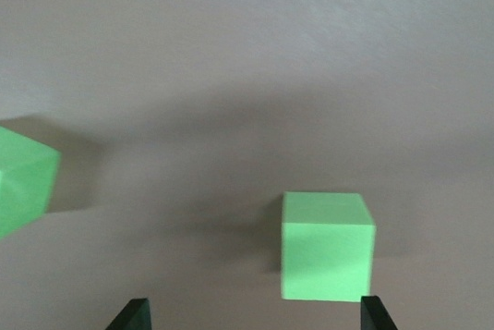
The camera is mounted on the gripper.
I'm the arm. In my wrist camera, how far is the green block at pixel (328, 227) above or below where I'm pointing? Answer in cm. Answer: 1.4 cm up
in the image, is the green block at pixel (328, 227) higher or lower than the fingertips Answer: higher
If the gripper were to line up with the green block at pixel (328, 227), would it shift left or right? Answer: right
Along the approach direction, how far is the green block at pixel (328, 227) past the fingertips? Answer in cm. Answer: ~7.4 cm
